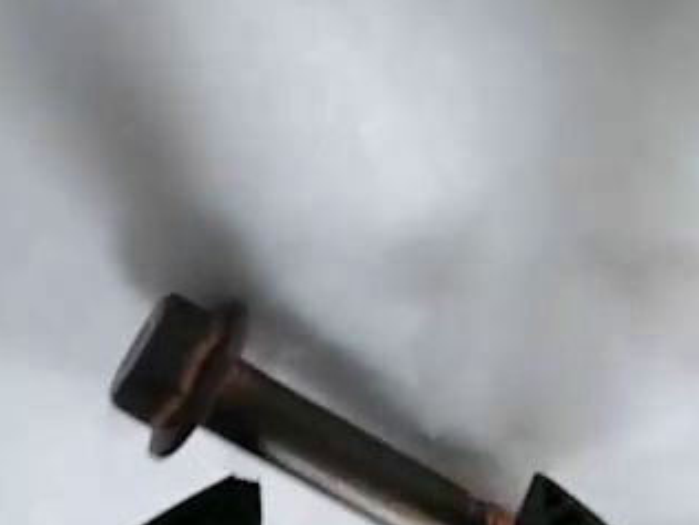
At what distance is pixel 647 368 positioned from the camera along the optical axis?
4.53 inches

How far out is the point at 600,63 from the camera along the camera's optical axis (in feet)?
0.314

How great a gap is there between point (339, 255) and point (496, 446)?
34 millimetres

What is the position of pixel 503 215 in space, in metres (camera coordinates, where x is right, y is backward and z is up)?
(0.016, -0.108, 0.005)

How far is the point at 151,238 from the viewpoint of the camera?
123 mm

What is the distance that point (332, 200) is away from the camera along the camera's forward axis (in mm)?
112

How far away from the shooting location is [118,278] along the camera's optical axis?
5.09 inches

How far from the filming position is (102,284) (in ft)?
0.430

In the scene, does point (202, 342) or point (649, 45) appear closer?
point (649, 45)

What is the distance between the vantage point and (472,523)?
0.131 metres

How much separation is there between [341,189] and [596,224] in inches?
1.07

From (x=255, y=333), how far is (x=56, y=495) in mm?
60

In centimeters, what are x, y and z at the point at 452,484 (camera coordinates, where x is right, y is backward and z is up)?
(1.4, -13.3, -3.0)

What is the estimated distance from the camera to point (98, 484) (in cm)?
15.9

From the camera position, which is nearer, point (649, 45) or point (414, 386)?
point (649, 45)

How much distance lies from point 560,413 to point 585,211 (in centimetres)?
2.9

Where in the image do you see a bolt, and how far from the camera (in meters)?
[293, 446], 0.125 meters

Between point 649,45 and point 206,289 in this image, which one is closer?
point 649,45
